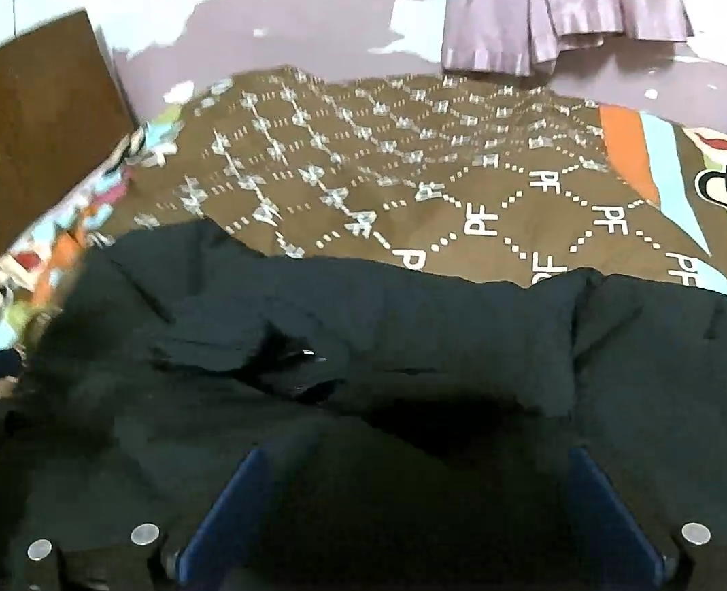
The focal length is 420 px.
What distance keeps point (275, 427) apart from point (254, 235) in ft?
0.79

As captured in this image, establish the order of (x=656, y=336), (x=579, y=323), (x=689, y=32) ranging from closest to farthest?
(x=656, y=336) < (x=579, y=323) < (x=689, y=32)

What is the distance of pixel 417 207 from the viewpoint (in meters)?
0.35

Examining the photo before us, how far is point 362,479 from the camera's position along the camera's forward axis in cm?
15.1

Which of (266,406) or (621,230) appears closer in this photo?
(266,406)

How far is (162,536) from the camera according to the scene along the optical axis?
0.07 meters

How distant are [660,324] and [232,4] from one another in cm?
109.4

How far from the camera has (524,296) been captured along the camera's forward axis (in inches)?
8.89

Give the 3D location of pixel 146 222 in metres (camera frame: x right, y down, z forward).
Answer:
(-0.242, -0.085, 0.417)

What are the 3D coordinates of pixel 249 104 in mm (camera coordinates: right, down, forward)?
(-197, -321, 637)

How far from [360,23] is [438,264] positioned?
2.508 ft

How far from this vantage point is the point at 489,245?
304 millimetres

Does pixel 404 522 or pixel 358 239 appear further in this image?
pixel 358 239

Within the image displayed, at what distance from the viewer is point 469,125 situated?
0.58 meters

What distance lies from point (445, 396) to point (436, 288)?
6.7cm

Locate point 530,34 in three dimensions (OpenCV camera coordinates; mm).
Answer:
(281, -486, 610)

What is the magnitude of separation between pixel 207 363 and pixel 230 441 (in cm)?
5.2

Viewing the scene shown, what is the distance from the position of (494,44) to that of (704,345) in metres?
0.74

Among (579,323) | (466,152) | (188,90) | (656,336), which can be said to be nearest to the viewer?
(656,336)

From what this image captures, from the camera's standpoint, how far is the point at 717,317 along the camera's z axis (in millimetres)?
166

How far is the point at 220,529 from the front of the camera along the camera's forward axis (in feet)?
0.27

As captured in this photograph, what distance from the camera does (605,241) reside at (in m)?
0.27

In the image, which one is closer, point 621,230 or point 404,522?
point 404,522
